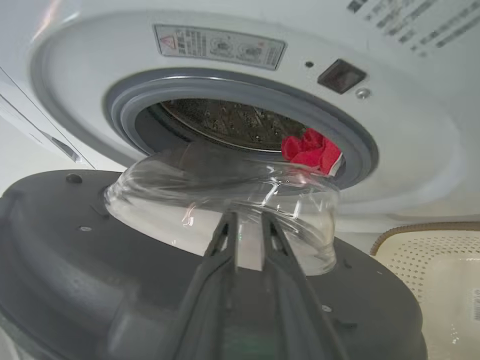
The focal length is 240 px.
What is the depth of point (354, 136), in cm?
22.1
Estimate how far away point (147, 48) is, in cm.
16.6
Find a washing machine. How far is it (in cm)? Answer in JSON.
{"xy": [420, 79], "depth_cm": 12.1}
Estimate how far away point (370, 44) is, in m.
0.108
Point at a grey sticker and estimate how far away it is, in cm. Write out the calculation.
Position in the image: (185, 41)
Opposite edges: (156, 38), (282, 54)
Apparent span = √((282 − 156)² + (54 − 38)²) = 127 px
Physical span ≈ 8.1 cm
Depth = focal length × physical span ÷ apparent span = 240 × 8.1 ÷ 127 = 15.3 cm
